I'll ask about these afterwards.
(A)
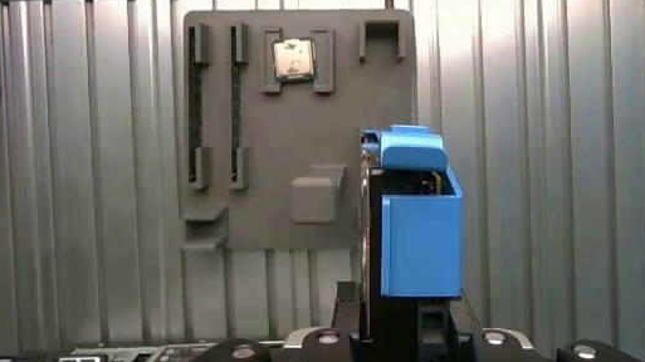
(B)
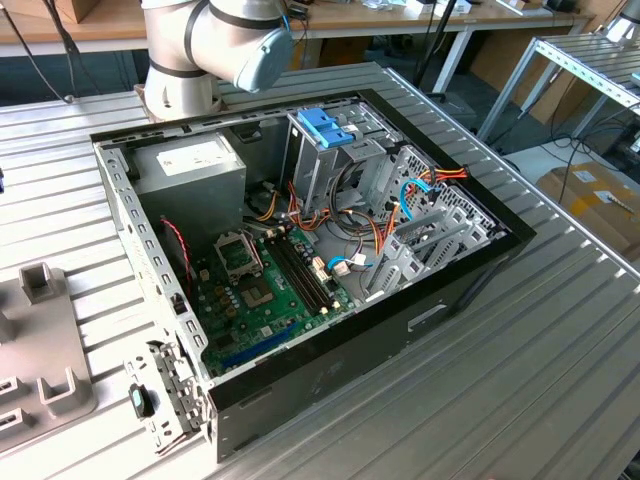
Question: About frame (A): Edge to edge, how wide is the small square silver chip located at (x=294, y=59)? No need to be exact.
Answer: 3 centimetres

